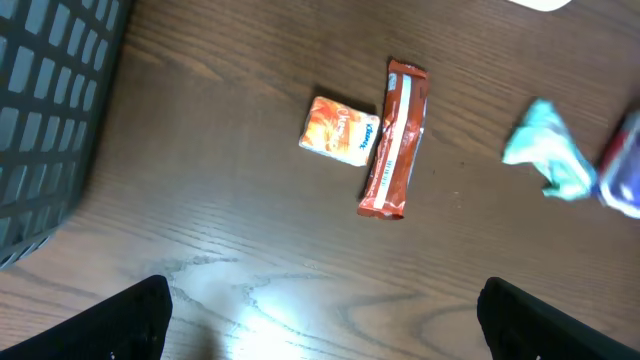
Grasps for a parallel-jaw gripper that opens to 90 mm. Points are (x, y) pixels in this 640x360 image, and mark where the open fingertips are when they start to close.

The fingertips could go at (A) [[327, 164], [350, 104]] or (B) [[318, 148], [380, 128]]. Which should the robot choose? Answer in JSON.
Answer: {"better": "A", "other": "finger_hits_object"}

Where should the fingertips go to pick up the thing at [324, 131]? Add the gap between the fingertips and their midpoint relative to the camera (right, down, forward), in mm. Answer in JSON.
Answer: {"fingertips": [[326, 167], [347, 100]], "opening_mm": 77, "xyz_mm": [16, -52, 356]}

